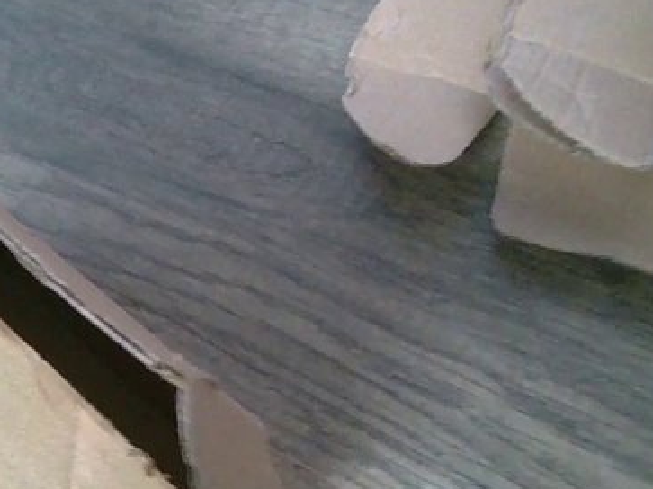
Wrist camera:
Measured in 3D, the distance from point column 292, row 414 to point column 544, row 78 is 128 millimetres.
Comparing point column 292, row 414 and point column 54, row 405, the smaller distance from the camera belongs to point column 54, row 405.
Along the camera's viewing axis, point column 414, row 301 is 229 millimetres out.
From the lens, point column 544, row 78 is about 221 millimetres away.
